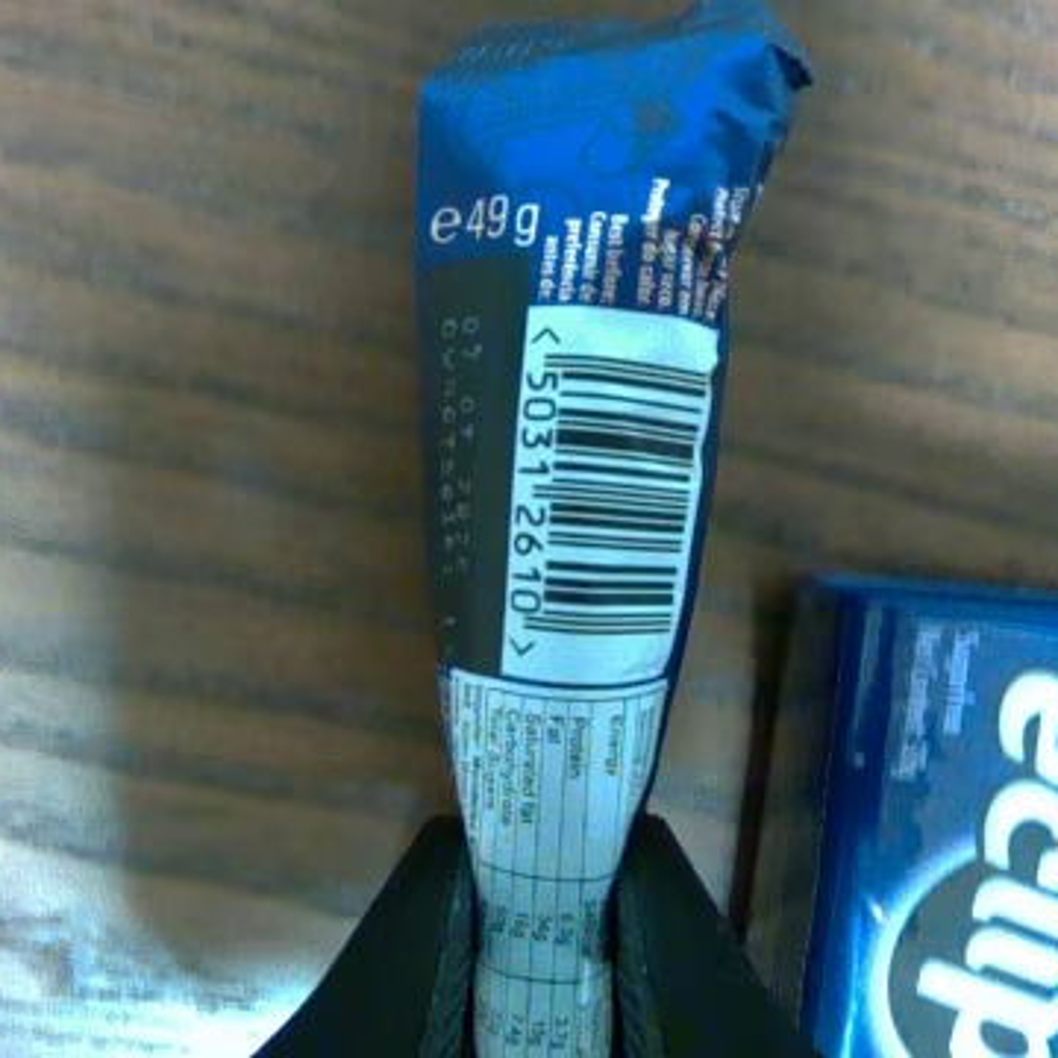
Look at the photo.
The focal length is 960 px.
Please tell me the depth of the barcode @ (618, 365) as seen from the camera. Use centimeters. Answer in a sentence. Measured from the camera, the barcode @ (618, 365) is 8 centimetres away.
Sanity check: how long is the barcode @ (618, 365) really (centimeters)? Answer in a sentence. The longest side of the barcode @ (618, 365) is approximately 3 centimetres.
Checking: how far is the blue Eclipse gum pack @ (988, 715) from the barcode @ (618, 365) (centimeters)? Answer in a sentence. The blue Eclipse gum pack @ (988, 715) and the barcode @ (618, 365) sit about 5 centimetres from each other.
how far away is the blue Eclipse gum pack @ (988, 715) from the camera in this shot
Use centimeters. Answer in a sentence. Along the camera's viewing axis, the blue Eclipse gum pack @ (988, 715) is 9 centimetres out.
